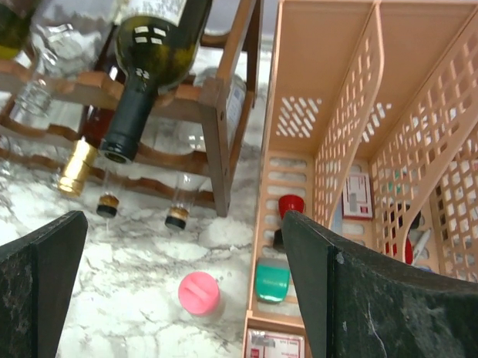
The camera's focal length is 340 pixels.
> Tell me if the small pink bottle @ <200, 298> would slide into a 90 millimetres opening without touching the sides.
Yes.
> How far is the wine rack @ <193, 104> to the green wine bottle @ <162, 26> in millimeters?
Looks like 69 millimetres.
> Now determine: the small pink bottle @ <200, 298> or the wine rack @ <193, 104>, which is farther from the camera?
The small pink bottle, it's more distant.
